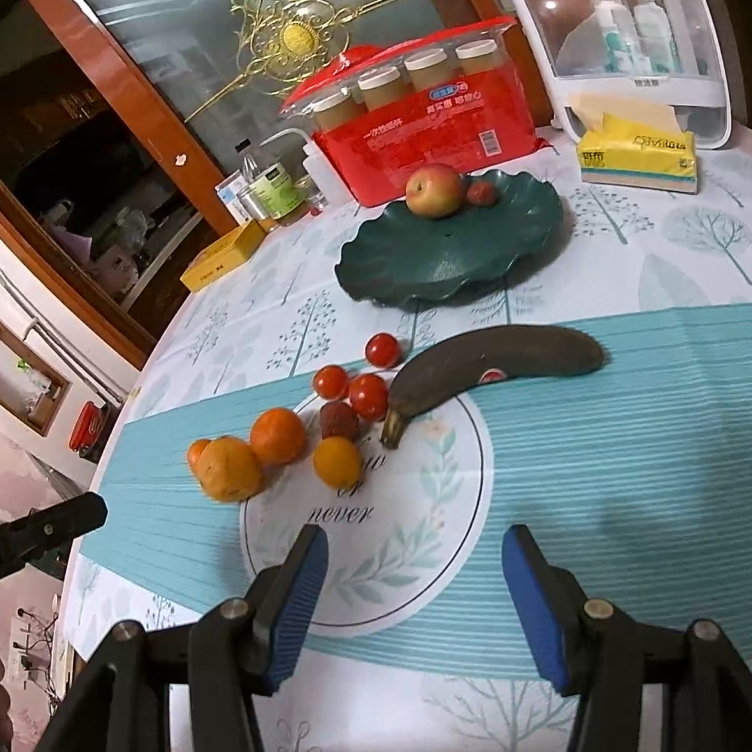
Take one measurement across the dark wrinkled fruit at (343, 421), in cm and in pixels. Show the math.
Actual size ≈ 2.9 cm
Edges: (319, 421), (359, 421)
Size in pixels = 359 - 319 = 40 px
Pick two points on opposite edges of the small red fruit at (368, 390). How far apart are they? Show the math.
Actual size ≈ 3.3 cm
Edges: (368, 373), (368, 420)
Size in pixels = 420 - 373 = 47 px
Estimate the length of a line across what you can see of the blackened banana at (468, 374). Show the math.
Actual size ≈ 13.4 cm
Edges: (388, 406), (580, 331)
Size in pixels = sqrt((580 - 388)^2 + (406 - 331)^2) = 206 px
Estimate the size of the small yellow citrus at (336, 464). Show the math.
Actual size ≈ 3.5 cm
Edges: (332, 436), (341, 488)
Size in pixels = sqrt((341 - 332)^2 + (488 - 436)^2) = 53 px
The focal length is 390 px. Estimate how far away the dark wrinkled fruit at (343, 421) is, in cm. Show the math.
Depth = focal length * actual size / size in pixels = 390 * 2.9 / 40 = 28.3 cm
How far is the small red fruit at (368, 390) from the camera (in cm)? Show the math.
Depth = focal length * actual size / size in pixels = 390 * 3.3 / 47 = 27.4 cm
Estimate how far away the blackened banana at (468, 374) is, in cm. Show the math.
Depth = focal length * actual size / size in pixels = 390 * 13.4 / 206 = 25.4 cm
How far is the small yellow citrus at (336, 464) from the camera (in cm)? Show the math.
Depth = focal length * actual size / size in pixels = 390 * 3.5 / 53 = 25.8 cm
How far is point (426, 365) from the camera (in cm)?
25.6
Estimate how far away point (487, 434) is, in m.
0.240
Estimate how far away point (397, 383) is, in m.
0.263
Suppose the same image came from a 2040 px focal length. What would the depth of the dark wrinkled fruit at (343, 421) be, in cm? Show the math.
Depth = focal length * actual size / size in pixels = 2040 * 2.9 / 40 = 147.9 cm
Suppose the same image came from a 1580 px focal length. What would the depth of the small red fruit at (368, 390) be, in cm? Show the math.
Depth = focal length * actual size / size in pixels = 1580 * 3.3 / 47 = 110.9 cm
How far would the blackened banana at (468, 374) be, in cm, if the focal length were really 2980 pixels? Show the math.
Depth = focal length * actual size / size in pixels = 2980 * 13.4 / 206 = 193.8 cm
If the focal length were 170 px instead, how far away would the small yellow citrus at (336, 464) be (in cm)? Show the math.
Depth = focal length * actual size / size in pixels = 170 * 3.5 / 53 = 11.2 cm
